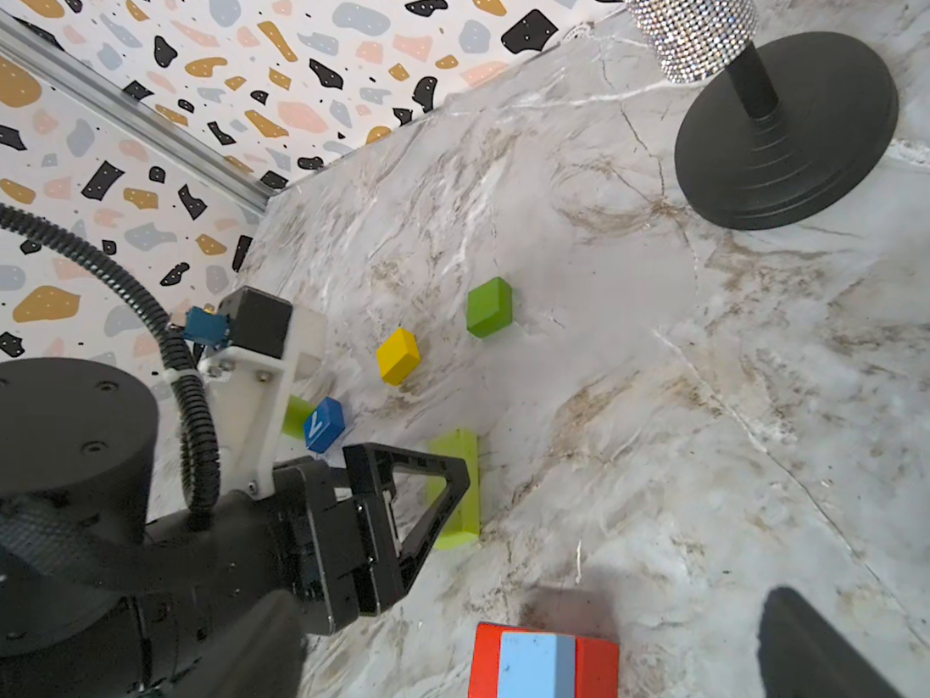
Prompt: fingertips to the green block at x=489, y=310 under 40 centimetres?
Response: Yes

